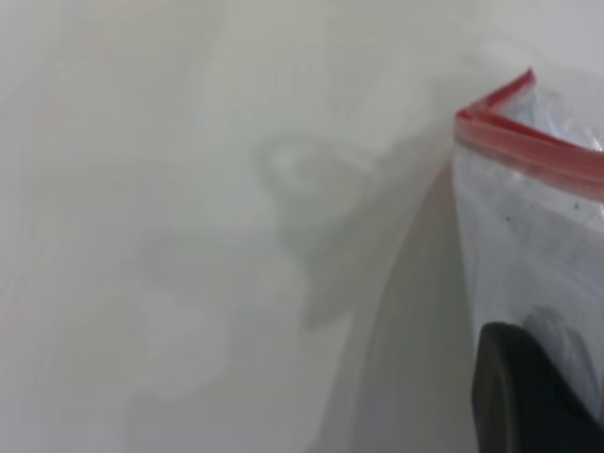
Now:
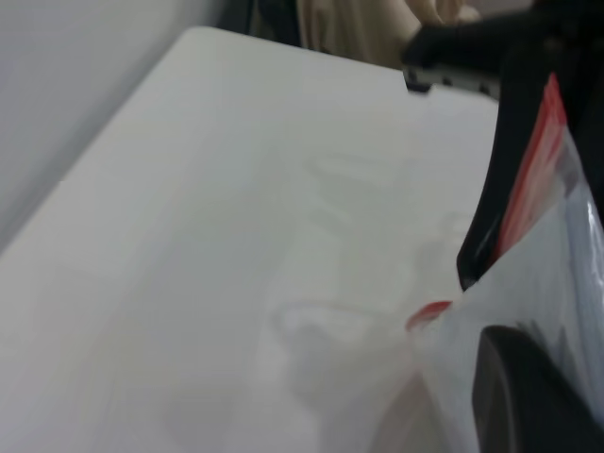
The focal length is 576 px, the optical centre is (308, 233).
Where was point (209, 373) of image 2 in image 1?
[130, 216]
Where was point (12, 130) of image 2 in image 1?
out of view
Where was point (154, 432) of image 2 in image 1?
[55, 288]
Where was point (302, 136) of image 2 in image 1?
out of view
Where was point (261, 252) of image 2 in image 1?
[200, 68]
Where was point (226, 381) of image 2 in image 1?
[152, 227]
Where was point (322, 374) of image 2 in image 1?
[274, 218]
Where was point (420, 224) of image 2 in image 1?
[403, 37]
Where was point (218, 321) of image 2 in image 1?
[142, 153]
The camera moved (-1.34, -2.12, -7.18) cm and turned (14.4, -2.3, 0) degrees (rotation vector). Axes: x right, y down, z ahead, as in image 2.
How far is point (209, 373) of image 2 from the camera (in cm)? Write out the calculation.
Match in image 1: (130, 216)
Lens distortion: small
With the camera's turn undone = (130, 216) rotated by (-14.4, 2.3, 0) degrees = (151, 362)
Parallax in x = 151 − 209 = -58 px
Pixels from centre = 151 − 308 = -157 px
Depth = (focal length × move right − pixels from centre × move ahead) ÷ parallax = (576 × (-1.34) − (-157) × (-7.18)) ÷ (-58) = (-771.84 − 1127.26) ÷ (-58) = -1899.1 ÷ (-58) = 32.7 cm
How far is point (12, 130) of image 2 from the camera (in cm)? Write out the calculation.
Match in image 1: out of view, so can't triangulate
Estimated depth ≈ 36.0 cm
